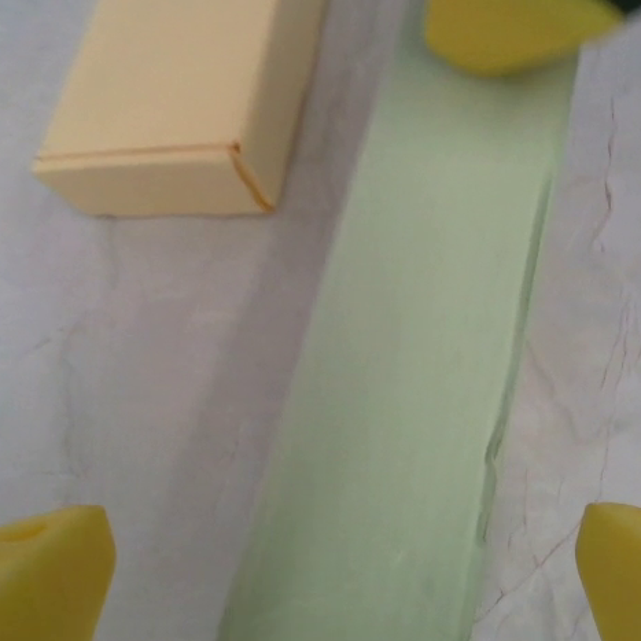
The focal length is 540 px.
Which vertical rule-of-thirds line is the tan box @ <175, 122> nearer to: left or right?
Left.

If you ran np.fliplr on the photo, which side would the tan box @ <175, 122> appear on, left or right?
Right.

